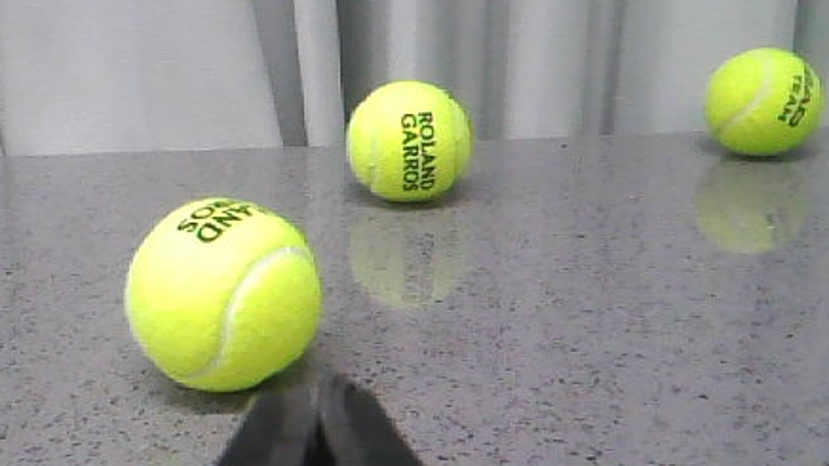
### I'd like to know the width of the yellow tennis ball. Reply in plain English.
A grasp on the yellow tennis ball requires a jaw opening of about 6.8 cm.

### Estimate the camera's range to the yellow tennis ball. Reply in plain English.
In camera coordinates, the yellow tennis ball has a depth of 30.1 cm.

